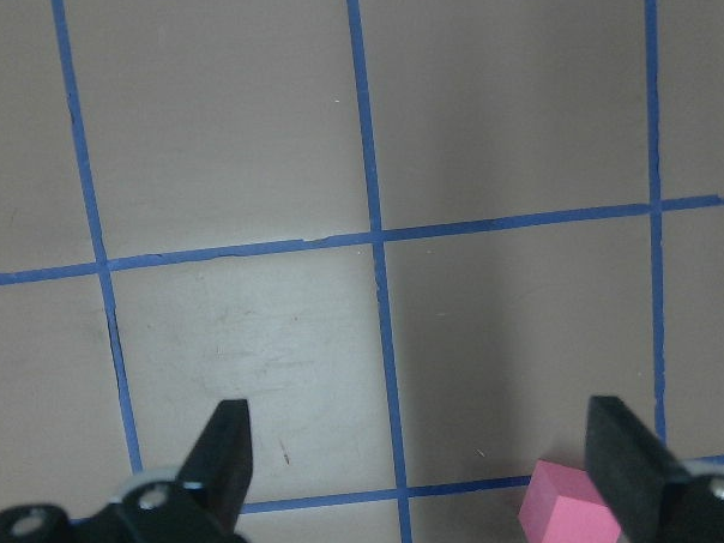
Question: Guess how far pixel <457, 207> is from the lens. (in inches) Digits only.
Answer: 18.8

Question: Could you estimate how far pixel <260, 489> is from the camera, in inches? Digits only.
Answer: 20.4

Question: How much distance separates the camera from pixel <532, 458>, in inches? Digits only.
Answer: 20.0

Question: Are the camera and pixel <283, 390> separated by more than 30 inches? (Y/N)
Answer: N

